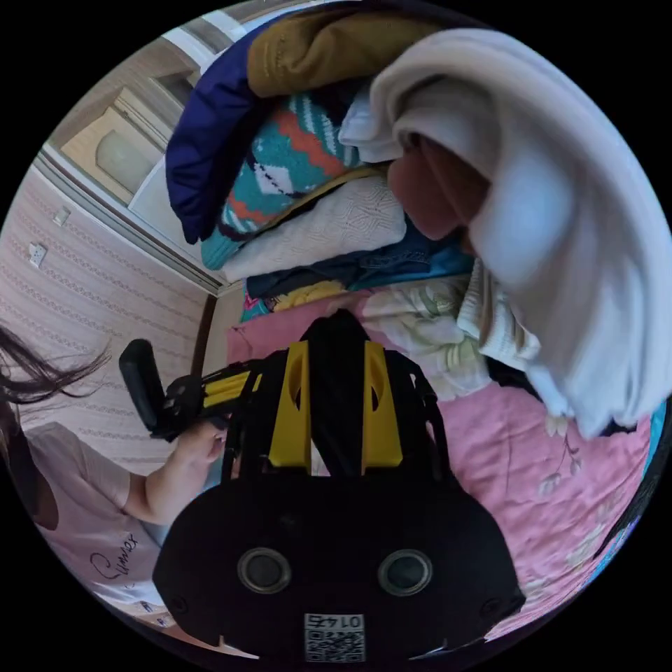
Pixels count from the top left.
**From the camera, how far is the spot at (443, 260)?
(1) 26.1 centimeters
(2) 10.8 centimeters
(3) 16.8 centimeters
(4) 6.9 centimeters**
1

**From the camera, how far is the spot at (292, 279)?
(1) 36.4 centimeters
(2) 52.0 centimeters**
1

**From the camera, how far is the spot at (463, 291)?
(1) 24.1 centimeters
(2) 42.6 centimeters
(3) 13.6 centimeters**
1

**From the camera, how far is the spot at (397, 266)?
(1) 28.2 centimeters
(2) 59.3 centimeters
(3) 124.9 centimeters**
1

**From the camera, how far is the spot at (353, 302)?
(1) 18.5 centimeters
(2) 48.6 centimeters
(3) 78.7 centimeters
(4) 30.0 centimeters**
4

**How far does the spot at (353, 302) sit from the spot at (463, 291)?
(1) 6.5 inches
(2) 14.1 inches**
1

